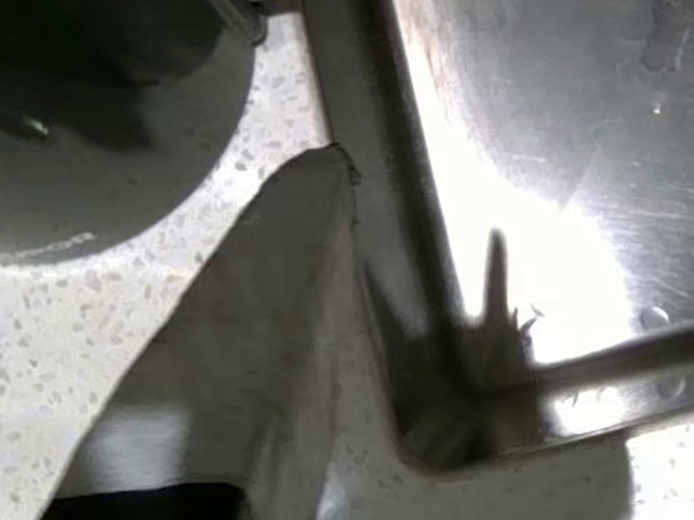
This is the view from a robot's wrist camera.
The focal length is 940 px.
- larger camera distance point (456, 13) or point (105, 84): point (456, 13)
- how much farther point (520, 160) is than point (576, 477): 22.8 centimeters
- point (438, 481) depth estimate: 29.4 centimeters
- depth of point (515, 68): 52.3 centimeters
